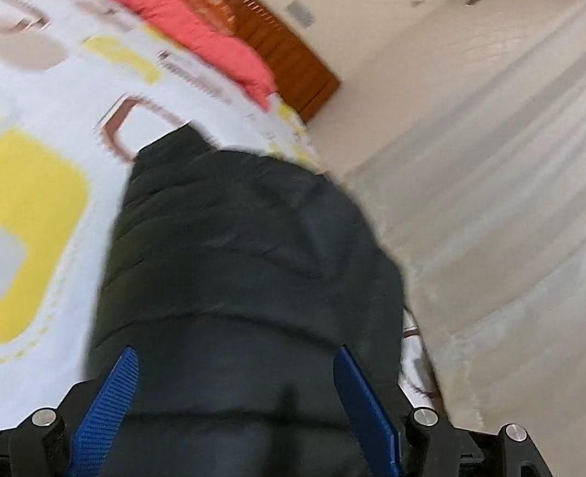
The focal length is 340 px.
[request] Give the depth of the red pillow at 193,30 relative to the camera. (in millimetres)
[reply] 1077 mm
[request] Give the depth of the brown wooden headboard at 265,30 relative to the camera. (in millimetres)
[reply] 1565 mm
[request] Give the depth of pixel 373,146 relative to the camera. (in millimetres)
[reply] 1427 mm
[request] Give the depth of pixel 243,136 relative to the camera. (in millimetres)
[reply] 823 mm
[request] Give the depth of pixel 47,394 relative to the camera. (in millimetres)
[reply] 133 mm
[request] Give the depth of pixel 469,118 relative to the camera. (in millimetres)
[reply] 1052 mm
